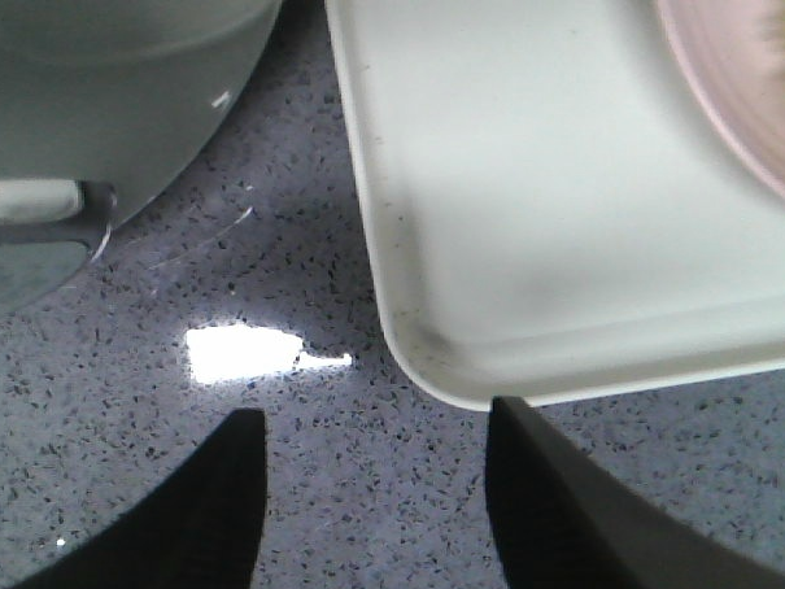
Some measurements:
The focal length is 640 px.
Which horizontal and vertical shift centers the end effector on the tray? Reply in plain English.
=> Move 6.3 cm to the right and 1.1 cm up to align with the tray.
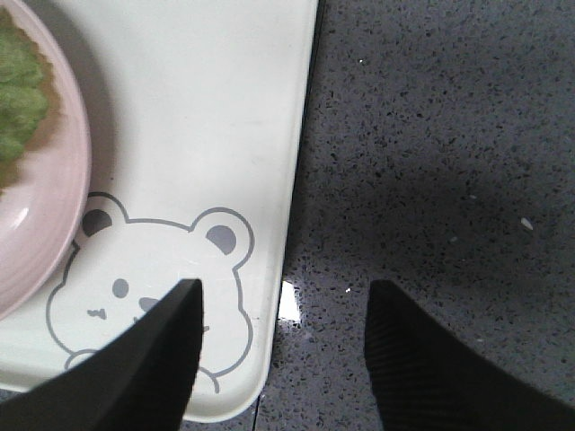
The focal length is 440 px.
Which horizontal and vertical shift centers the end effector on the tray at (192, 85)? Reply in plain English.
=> Move 4.9 cm to the left and 4.3 cm up to align with the tray at (192, 85).
